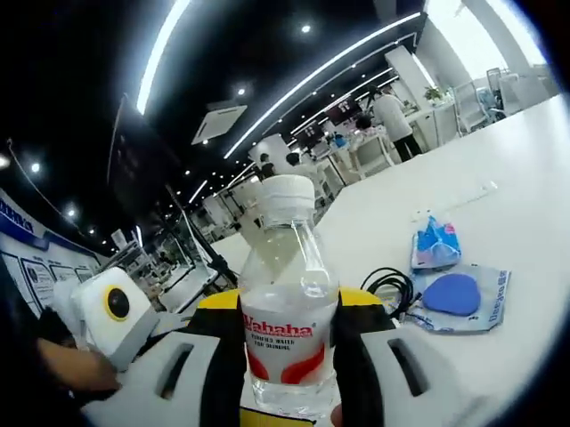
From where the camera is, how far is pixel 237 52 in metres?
1.924

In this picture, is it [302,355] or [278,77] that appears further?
[278,77]

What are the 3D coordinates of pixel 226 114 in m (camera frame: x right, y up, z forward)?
(-1.084, 1.674, 2.877)

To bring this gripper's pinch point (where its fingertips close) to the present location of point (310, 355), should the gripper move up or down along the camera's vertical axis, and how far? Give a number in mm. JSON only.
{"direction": "down", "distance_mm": 18}

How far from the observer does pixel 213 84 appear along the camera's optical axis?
234.0 cm

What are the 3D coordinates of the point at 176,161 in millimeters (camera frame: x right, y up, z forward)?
(-364, 157, 522)

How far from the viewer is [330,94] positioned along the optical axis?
5121 mm

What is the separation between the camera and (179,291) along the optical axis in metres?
0.673

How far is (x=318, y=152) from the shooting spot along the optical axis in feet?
12.272

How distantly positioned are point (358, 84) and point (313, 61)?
2501 mm

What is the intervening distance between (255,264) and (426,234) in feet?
1.313

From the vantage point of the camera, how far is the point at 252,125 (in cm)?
451.4

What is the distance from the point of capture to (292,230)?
9.4 centimetres

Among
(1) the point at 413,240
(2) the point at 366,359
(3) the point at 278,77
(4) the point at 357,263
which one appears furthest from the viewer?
(3) the point at 278,77

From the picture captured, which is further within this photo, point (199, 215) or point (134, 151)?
point (199, 215)

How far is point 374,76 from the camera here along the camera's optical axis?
4.368 m

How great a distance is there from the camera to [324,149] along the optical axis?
370.5 cm

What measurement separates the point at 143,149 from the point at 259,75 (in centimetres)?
323.7

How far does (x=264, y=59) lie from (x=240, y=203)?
448.3cm

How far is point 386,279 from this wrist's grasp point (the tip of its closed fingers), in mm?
257

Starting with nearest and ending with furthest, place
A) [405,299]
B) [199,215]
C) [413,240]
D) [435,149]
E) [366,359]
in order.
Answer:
[366,359]
[405,299]
[413,240]
[435,149]
[199,215]

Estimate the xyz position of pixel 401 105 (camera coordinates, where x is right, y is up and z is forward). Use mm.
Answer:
(1584, 1467, 1999)

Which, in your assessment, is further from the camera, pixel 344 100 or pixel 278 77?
pixel 278 77

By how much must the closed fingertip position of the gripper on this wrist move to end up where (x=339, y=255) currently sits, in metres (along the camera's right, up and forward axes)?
(0.144, -0.085, 0.417)

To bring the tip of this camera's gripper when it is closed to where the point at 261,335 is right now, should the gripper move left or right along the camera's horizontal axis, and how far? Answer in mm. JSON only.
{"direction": "left", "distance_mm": 24}

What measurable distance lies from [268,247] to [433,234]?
365 mm

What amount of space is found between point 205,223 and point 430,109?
22.013 feet
